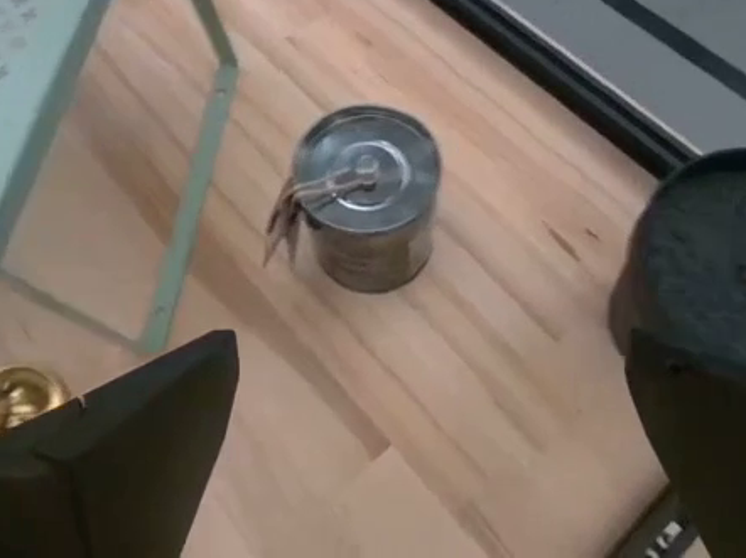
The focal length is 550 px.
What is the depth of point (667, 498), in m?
0.287
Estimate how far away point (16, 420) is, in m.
0.310
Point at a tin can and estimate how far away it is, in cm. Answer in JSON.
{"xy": [367, 139], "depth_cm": 28.7}
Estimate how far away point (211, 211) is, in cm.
37.1
